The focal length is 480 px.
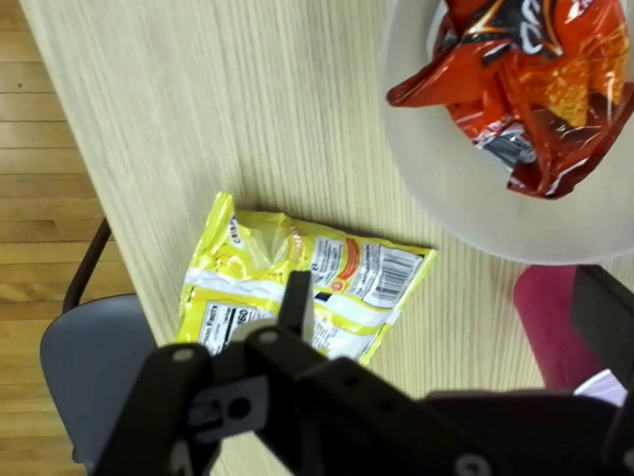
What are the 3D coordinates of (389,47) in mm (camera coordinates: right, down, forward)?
(29, -76, 190)

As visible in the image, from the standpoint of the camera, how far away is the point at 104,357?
2.509 ft

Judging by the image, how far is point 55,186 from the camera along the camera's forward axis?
111.3cm

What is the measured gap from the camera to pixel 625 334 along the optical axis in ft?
0.398

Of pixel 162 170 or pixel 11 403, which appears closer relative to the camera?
pixel 162 170

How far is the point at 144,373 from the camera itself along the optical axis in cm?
10.2

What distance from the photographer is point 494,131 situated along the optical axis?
0.230m

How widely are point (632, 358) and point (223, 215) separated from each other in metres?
0.227

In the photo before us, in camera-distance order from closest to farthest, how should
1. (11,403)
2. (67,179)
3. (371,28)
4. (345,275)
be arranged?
1. (371,28)
2. (345,275)
3. (67,179)
4. (11,403)

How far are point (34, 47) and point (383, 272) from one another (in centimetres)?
94.5

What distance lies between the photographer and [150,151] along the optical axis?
306 mm

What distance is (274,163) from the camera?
309 mm

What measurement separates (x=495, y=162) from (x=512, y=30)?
0.116 m

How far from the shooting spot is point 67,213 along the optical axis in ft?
3.766

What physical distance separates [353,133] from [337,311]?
11.9 centimetres

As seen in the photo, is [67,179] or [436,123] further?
[67,179]

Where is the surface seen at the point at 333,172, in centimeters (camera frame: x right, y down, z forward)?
(1.1, -4.3, 31.3)
